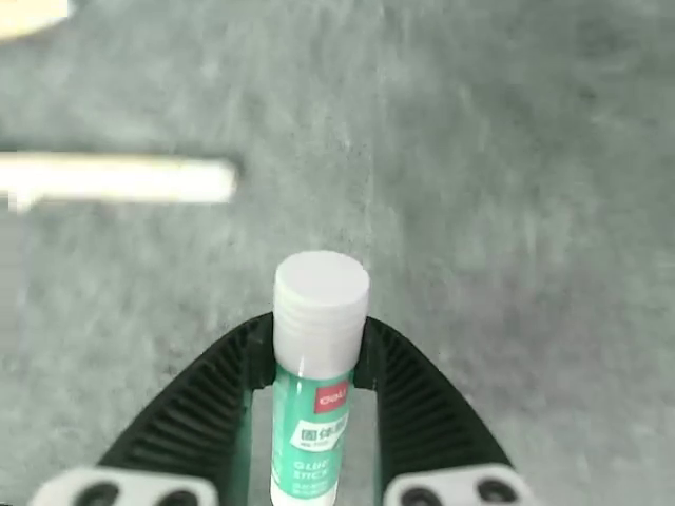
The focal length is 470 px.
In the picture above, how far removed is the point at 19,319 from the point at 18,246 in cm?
3.7

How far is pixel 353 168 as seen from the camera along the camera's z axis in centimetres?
14.4

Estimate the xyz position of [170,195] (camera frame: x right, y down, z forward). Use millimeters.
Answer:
(-57, -19, 153)

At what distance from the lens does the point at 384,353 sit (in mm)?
111

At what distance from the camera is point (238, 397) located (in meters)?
0.096

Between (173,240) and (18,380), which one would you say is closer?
(173,240)

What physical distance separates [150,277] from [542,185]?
0.136 m

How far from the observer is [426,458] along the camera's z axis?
8.2 cm

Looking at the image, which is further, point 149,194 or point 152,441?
point 149,194

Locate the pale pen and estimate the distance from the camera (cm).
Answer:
[116, 180], 14.1 cm

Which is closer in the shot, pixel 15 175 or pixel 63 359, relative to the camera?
pixel 15 175

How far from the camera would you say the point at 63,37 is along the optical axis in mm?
128

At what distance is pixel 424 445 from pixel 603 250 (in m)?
0.105

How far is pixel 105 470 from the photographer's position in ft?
0.239

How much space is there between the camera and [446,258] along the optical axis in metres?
0.160

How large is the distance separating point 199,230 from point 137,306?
46 mm

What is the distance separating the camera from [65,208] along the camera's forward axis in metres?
0.158

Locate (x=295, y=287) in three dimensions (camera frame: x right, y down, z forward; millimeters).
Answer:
(-11, 7, 103)

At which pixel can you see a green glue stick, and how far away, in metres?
[314,358], 0.107 metres
